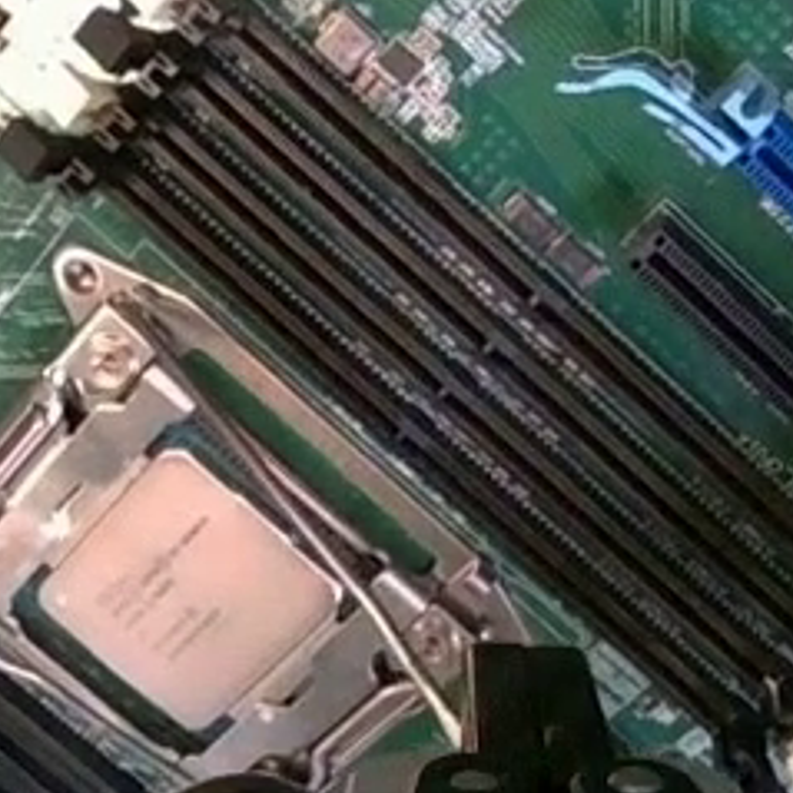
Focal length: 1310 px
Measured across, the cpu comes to 3.9 centimeters.
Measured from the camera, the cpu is 21.5 centimeters away.
